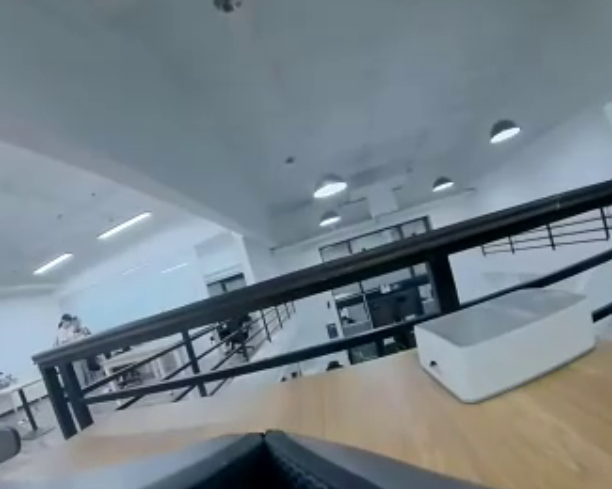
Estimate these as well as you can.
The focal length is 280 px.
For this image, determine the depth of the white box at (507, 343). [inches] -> That's 13.7 in.
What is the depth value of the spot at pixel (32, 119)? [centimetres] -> Roughly 110.1 cm from the viewpoint.
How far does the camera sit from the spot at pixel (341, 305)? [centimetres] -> 740.3 cm, roughly.
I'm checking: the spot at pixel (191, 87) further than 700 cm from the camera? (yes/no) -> No.
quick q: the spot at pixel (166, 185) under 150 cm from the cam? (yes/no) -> No.
